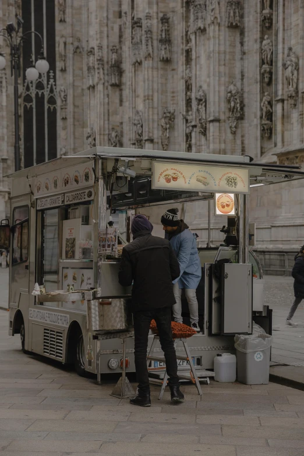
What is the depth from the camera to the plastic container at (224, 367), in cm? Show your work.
Edge pixels: (224, 353), (224, 382)
Actual size across the line of sight: about 33.0 cm
Size in pixels = 382 - 353 = 29 px
Focal length: about 790 px
Depth = focal length * actual size / size in pixels = 790 * 33.0 / 29 = 899.0 cm
